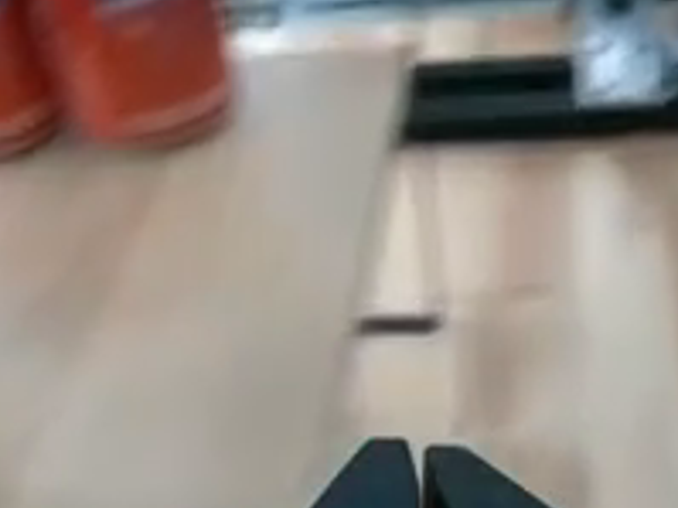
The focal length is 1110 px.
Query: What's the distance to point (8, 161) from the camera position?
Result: 0.41 m.
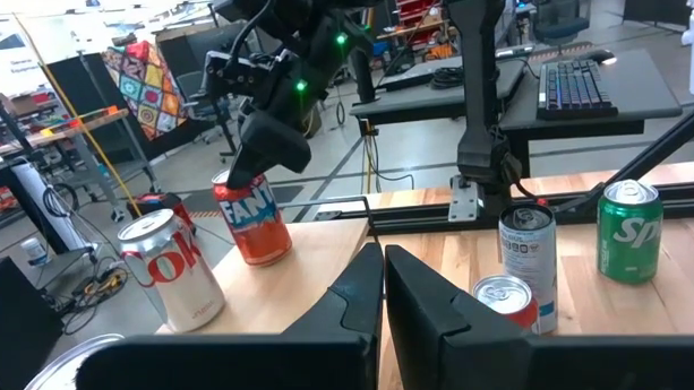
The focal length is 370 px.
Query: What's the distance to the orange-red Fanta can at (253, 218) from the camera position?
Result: 0.44 m.
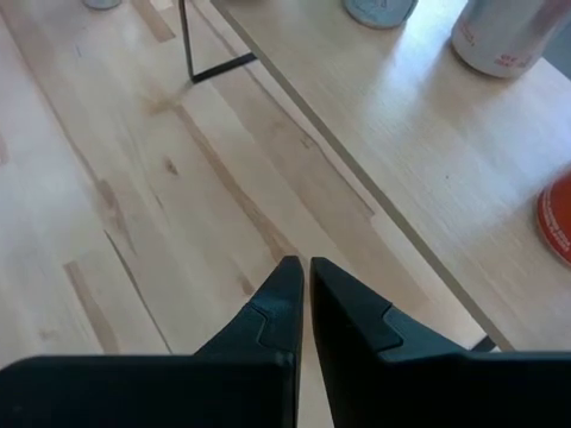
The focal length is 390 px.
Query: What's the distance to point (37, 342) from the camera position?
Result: 0.31 m.
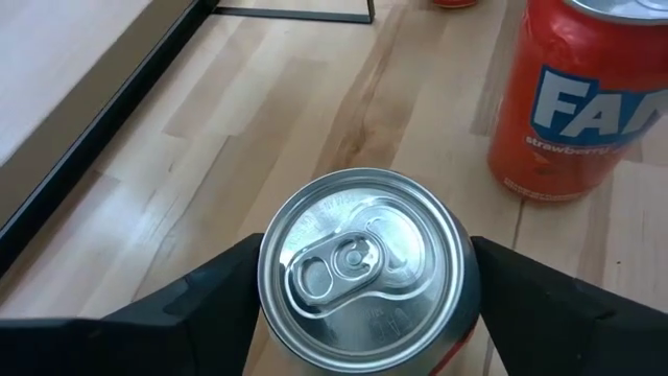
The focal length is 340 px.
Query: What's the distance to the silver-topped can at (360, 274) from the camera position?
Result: 0.09 m.
